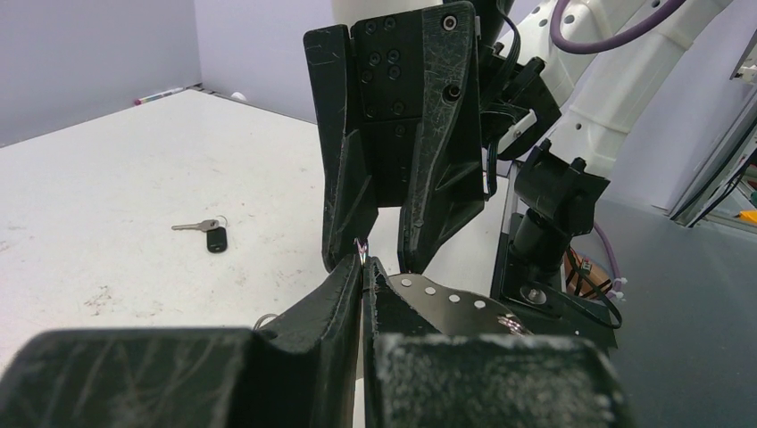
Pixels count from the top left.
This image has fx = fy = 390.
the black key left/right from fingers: left 18.6 cm
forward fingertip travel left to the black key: 18.9 cm
